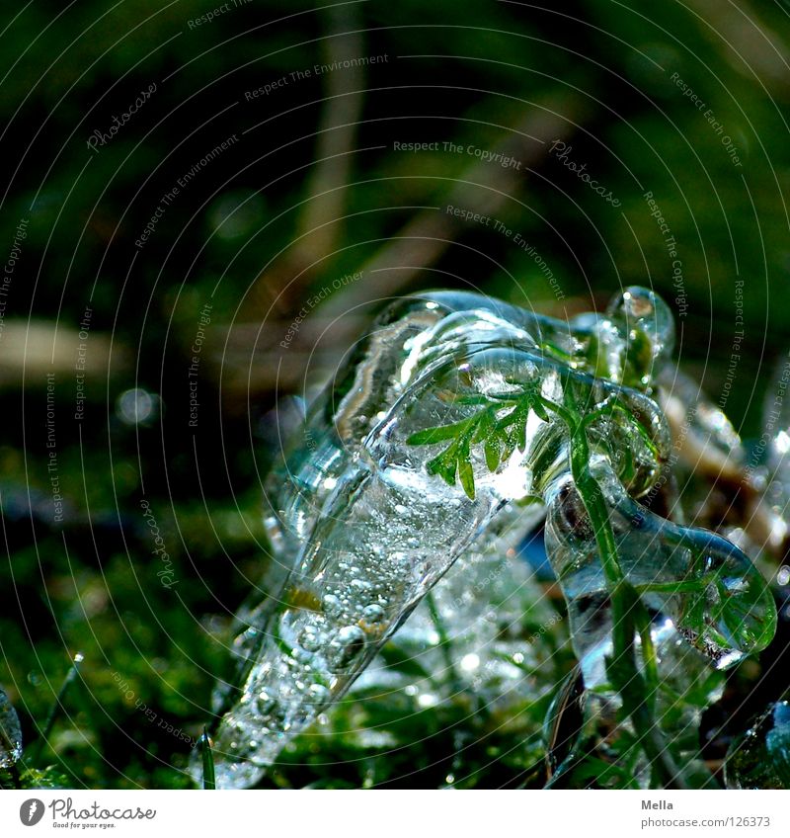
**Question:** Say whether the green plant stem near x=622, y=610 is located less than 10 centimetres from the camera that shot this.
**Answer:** no

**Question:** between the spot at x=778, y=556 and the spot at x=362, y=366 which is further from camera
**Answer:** the spot at x=778, y=556

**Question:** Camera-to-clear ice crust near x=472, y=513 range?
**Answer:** 19.3 centimetres

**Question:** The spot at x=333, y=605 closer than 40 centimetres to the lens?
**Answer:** yes

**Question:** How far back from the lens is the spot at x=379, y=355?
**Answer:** 20.4 centimetres

